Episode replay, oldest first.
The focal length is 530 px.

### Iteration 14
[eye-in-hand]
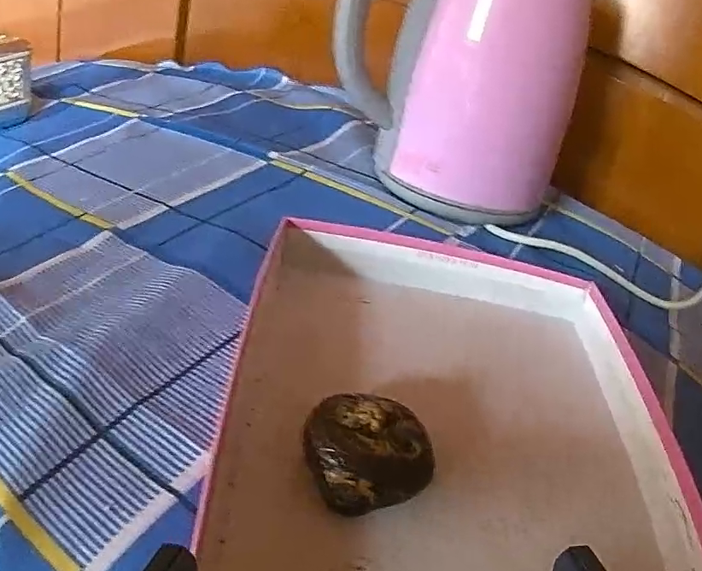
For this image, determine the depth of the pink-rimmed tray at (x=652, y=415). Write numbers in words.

Twenty-one centimetres

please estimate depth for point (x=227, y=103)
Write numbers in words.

Fifty-seven centimetres

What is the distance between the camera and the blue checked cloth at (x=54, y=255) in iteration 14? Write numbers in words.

Twenty-eight centimetres


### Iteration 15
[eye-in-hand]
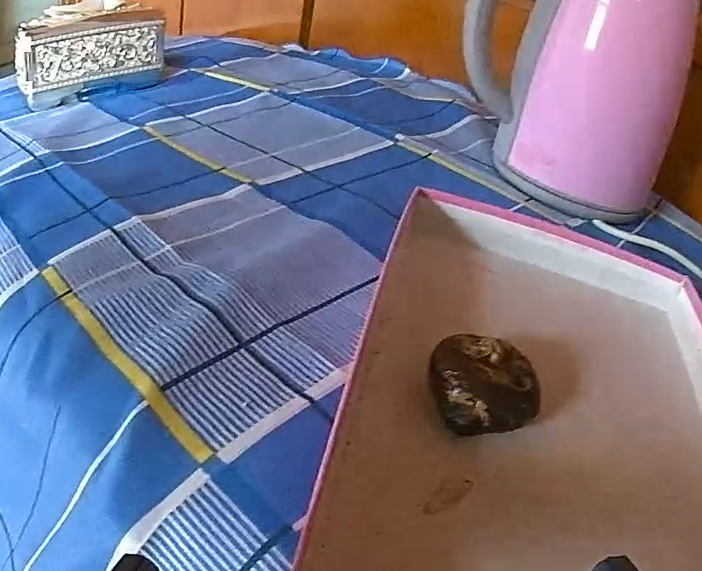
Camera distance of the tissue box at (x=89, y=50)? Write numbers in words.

Fifty centimetres

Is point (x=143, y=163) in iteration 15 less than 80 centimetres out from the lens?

Yes


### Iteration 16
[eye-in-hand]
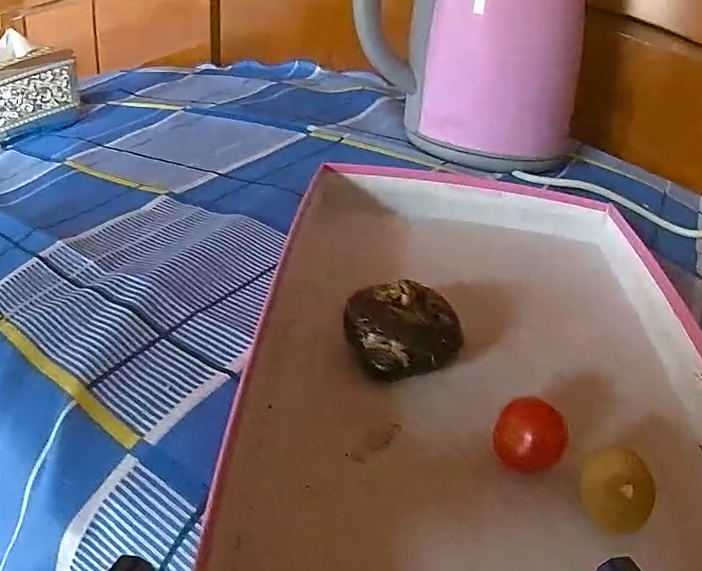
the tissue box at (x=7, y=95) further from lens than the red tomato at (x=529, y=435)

Yes

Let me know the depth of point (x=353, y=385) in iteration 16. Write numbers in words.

Twenty centimetres

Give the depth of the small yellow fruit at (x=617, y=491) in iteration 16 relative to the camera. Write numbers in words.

Fourteen centimetres

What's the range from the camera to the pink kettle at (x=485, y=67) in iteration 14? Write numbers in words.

Thirty-four centimetres

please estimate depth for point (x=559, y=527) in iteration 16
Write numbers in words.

Fifteen centimetres

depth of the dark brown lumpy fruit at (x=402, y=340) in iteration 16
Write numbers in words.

Nineteen centimetres

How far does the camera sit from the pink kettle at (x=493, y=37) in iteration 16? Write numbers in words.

Thirty-six centimetres

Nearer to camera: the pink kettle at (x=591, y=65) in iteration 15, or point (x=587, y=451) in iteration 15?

Point (x=587, y=451) in iteration 15

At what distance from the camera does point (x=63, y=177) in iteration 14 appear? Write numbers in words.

Thirty-eight centimetres

